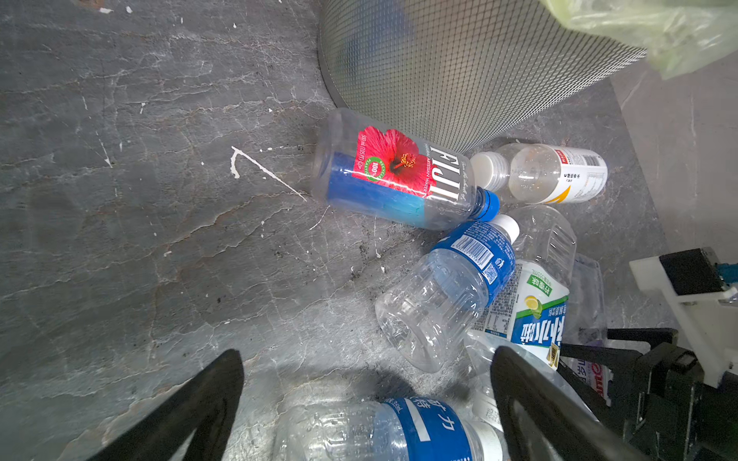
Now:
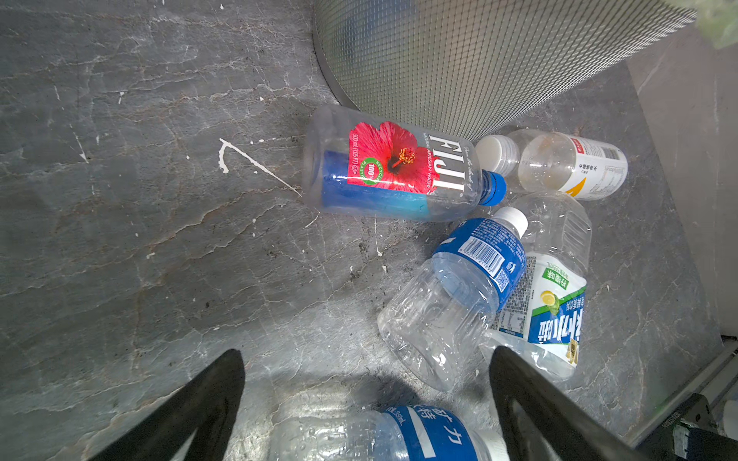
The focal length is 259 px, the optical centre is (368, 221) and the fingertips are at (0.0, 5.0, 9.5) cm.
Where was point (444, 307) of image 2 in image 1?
[437, 301]
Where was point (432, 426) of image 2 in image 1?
[427, 414]
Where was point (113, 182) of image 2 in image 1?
[134, 185]
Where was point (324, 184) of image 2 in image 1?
[332, 177]
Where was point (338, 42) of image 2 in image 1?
[342, 60]
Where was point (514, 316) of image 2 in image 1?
[500, 318]
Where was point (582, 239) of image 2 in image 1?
[566, 251]
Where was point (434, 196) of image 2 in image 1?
[430, 200]
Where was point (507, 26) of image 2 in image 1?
[493, 54]
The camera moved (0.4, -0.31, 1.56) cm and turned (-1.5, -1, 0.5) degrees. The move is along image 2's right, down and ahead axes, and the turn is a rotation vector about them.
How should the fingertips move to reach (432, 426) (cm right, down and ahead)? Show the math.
Match in image 1: (427, 414)
Lens distortion: small
Without the rotation = (427, 414) rotated by (1.5, 1, -0.5) degrees = (432, 404)
Shift in y = 404 - 426 = -22 px
Pixels from centre = 404 - 221 = 183 px
Depth = (focal length * move down - pixels from centre * move ahead) / shift = (259 * (-0.31) - 183 * 1.56) / (-22) = (-80.29 - 285.48) / (-22) = -365.77 / (-22) = 16.6 cm
Right of the camera ~ 4.1 cm
Down from the camera ~ 12.4 cm
From the fingertips = (right, down, depth) - fingertips = (4.1, 12.4, 16.6) - (0.0, 5.0, 9.5) = (4.1, 7.4, 7.1) cm
Between the fingers? no
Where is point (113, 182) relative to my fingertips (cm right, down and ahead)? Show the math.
Match in image 1: (134, 185)
Lens distortion: small
Without the rotation = (134, 185) rotated by (1.5, 1, -0.5) degrees = (141, 181)
Shift in x = 141 - 113 = 28 px
Pixels from centre = 141 - 368 = -227 px
Depth = (focal length * move right - pixels from centre * move ahead) / shift = (259 * 0.4 - (-227) * 1.56) / 28 = (103.6 - (-354.12)) / 28 = 457.72 / 28 = 16.3 cm
Right of the camera ~ -16.1 cm
Down from the camera ~ -2.3 cm
From the fingertips = (right, down, depth) - fingertips = (-16.1, -2.3, 16.3) - (0.0, 5.0, 9.5) = (-16.1, -7.3, 6.8) cm
Between the fingers? no
